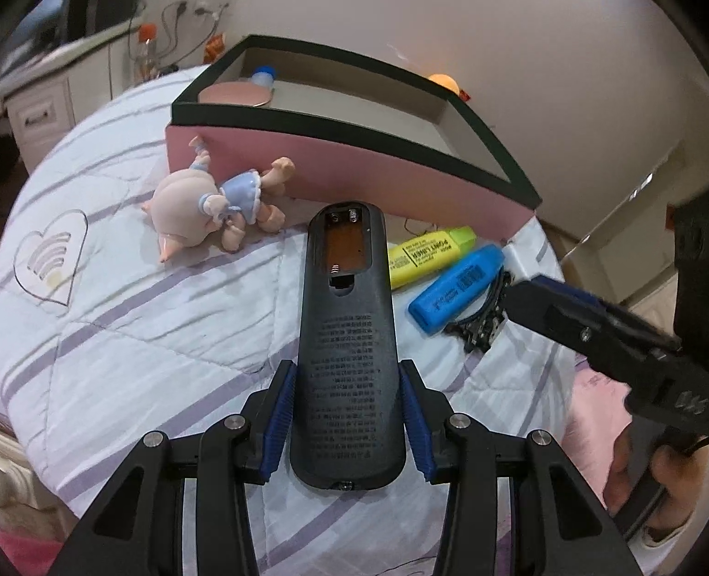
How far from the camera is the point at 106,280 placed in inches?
3.90

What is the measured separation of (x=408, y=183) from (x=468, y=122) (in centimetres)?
20.1

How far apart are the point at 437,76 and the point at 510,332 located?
113.3 centimetres

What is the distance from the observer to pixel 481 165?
0.863 ft

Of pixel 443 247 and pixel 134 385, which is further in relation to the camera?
pixel 443 247

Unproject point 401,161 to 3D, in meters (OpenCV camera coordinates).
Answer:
(0.029, -0.076, 0.157)

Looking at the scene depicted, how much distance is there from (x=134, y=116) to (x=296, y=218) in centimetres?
19.8

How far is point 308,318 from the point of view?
4.82 inches

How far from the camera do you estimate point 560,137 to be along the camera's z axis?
4.110ft

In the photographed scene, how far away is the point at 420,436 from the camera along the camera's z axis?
0.250 ft

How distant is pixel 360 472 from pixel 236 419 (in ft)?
0.16

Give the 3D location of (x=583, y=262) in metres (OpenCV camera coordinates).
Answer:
(2.494, -0.290, 2.324)

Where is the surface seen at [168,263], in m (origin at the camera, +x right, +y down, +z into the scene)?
(-0.091, -0.013, 0.118)

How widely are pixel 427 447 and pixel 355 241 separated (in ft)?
0.33

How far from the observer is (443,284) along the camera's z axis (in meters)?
0.17

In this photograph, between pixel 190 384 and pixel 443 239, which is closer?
pixel 190 384

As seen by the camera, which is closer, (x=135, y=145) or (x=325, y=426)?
(x=325, y=426)

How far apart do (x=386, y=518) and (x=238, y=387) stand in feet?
0.28

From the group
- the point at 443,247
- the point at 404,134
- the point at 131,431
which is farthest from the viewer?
the point at 404,134

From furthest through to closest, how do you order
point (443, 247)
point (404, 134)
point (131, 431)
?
point (404, 134)
point (443, 247)
point (131, 431)

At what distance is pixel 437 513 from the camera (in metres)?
0.10

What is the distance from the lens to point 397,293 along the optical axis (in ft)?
0.53

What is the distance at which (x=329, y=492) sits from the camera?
93mm
